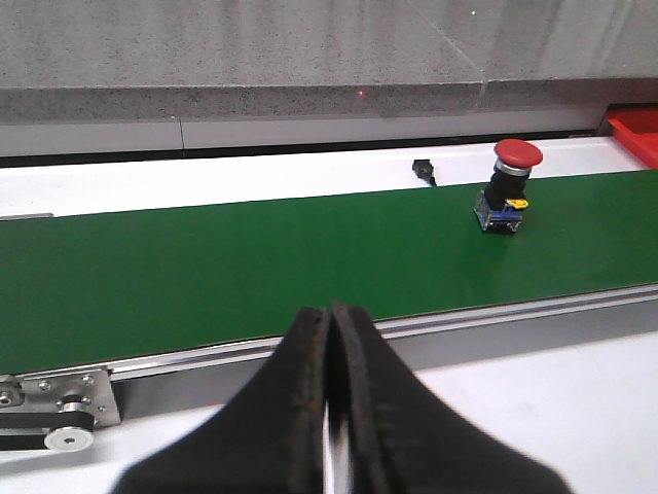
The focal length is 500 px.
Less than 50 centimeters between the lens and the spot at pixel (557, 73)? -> no
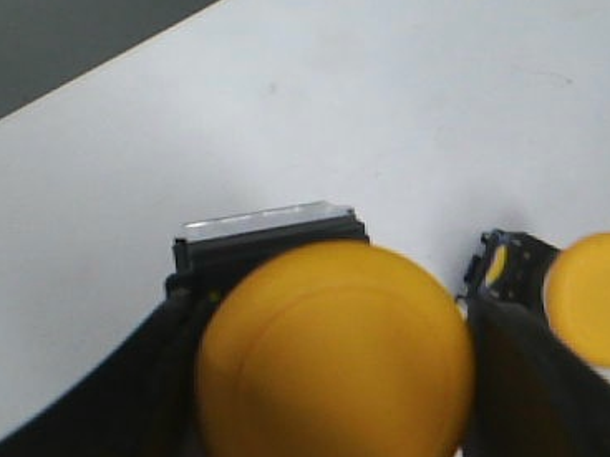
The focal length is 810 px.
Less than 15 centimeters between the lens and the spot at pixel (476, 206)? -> no
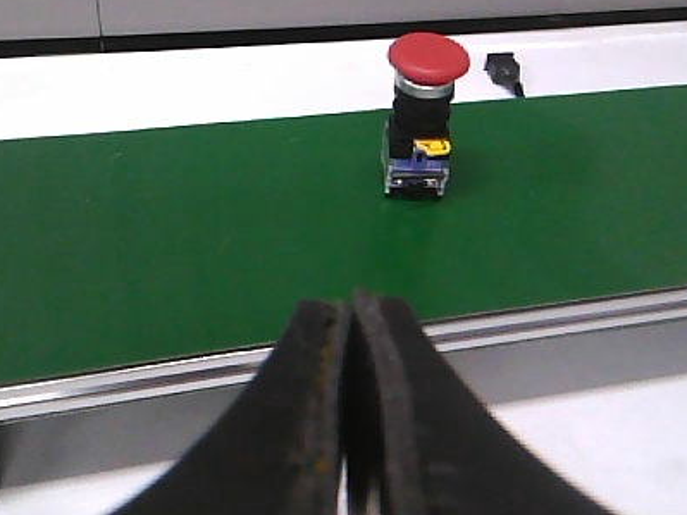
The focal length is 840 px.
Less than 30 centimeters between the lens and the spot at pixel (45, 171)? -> no
